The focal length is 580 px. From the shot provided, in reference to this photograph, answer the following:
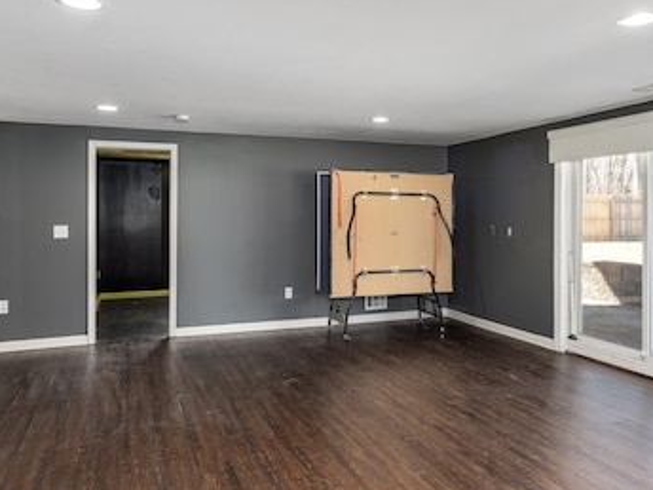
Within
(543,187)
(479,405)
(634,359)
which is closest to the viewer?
(479,405)

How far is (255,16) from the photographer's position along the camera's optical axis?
2542mm

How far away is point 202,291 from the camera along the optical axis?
6.31 meters

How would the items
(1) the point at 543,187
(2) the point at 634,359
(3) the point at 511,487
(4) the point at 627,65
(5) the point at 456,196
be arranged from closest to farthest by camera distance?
(3) the point at 511,487 → (4) the point at 627,65 → (2) the point at 634,359 → (1) the point at 543,187 → (5) the point at 456,196

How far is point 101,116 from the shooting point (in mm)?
5327

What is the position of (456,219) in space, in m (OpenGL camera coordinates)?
(1.61, 0.33, -7.00)

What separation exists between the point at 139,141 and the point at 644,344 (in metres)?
5.10

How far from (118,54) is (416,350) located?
3771 mm

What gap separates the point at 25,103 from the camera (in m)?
4.73

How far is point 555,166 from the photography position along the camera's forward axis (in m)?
5.37

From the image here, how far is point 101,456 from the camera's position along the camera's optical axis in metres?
3.25

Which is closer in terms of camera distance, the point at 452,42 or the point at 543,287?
the point at 452,42

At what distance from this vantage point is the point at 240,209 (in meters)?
6.38

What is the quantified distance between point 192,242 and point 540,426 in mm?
3993

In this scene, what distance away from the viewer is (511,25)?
2606 mm

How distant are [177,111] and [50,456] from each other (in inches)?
113

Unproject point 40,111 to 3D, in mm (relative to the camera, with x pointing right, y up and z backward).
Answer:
(-2449, 1165, -5065)

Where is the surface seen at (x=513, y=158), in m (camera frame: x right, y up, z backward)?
(2.00, 0.93, -5.98)

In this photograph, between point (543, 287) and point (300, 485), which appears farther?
point (543, 287)

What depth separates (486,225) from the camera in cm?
649

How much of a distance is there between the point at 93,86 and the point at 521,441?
3.59 metres

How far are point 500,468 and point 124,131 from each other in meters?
4.78

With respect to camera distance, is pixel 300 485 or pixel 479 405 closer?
pixel 300 485
